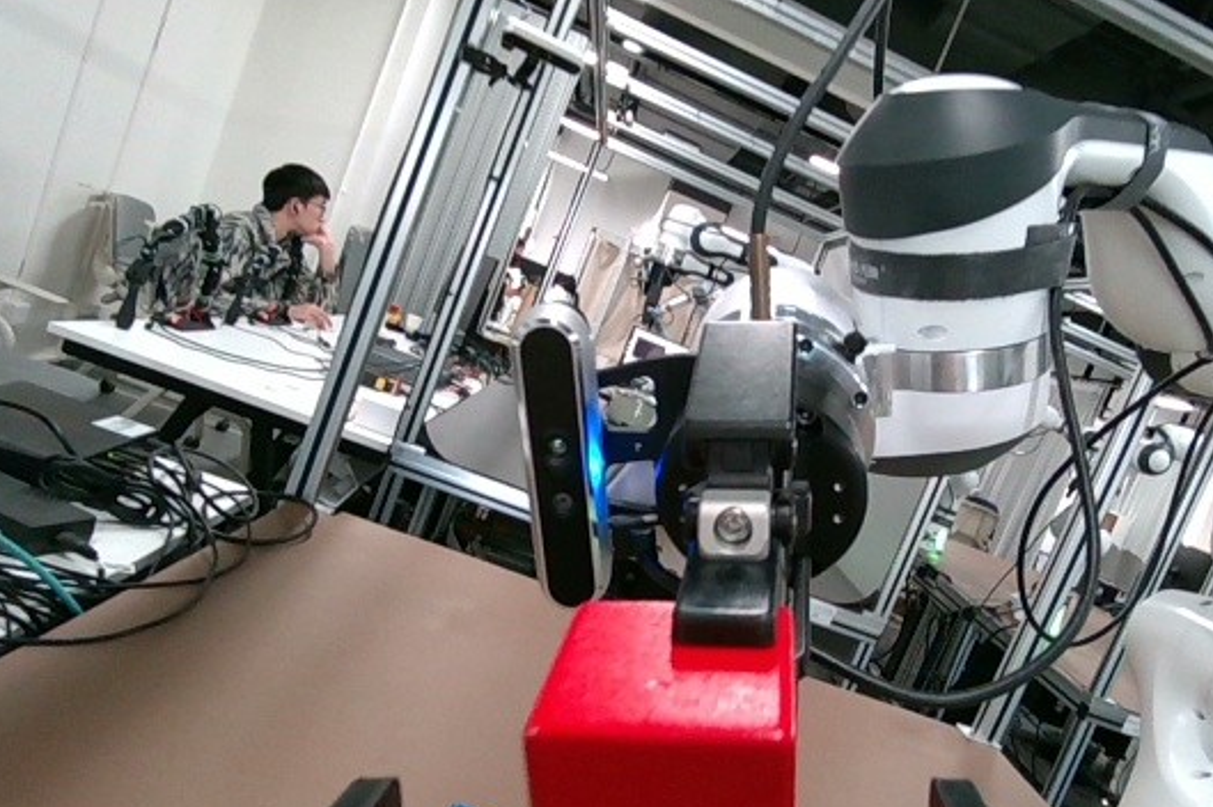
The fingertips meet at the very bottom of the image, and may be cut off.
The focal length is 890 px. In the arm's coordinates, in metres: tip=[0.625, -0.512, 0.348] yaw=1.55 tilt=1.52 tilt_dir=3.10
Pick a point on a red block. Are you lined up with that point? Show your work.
Red block: at (659, 743)
Spot straight below the gripper: (669, 797)
Error right in the picture: about -0.006 m
Error up in the picture: about -0.002 m
Picture right, in the arm's axes = (cos(yaw), sin(yaw)) = (cos(1.55), sin(1.55)) = (0.021, 1.000)
Picture up, in the arm's axes = (-sin(yaw), cos(yaw)) = (-1.000, 0.021)
Move = error right * picture right + error up * picture up = -0.006 * (0.021, 1.000) + (-0.002) * (-1.000, 0.021) = (0.002, -0.006) m
New position = tip + move = (0.625, -0.512) + (0.002, -0.006) = (0.627, -0.518) m
Distance to move = sqrt(0.002^2 + (-0.006)^2) = 0.006 m
Lined up (within 0.02 m)? 0.006 < 0.02, so yes
